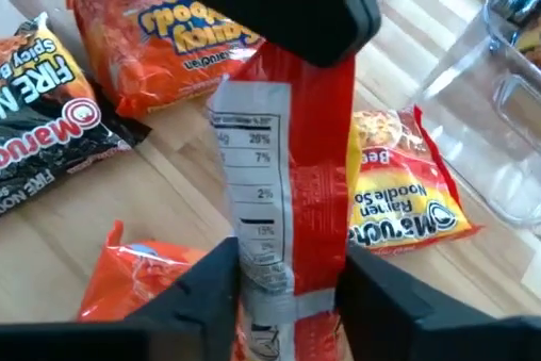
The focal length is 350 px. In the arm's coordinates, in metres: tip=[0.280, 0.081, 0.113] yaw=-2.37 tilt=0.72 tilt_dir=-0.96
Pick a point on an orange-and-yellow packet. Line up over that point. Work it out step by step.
Orange-and-yellow packet: at (408, 216)
Spot straight below the gripper: (291, 250)
Error right in the picture ≈ 0.107 m
Error up in the picture ≈ 0.044 m
Picture right, in the arm's axes = (cos(yaw), sin(yaw)) = (cos(-2.37), sin(-2.37)) = (-0.717, -0.697)
Picture up, in the arm's axes = (-sin(yaw), cos(yaw)) = (0.697, -0.717)
Move = error right * picture right + error up * picture up = 0.107 * (-0.717, -0.697) + 0.044 * (0.697, -0.717) = (-0.046, -0.106) m
New position = tip + move = (0.280, 0.081) + (-0.046, -0.106) = (0.234, -0.025) m
Length of the move = sqrt((-0.046)^2 + (-0.106)^2) = 0.116 m
Lined up before moving (within 0.02 m)? 0.116 >= 0.02, so no
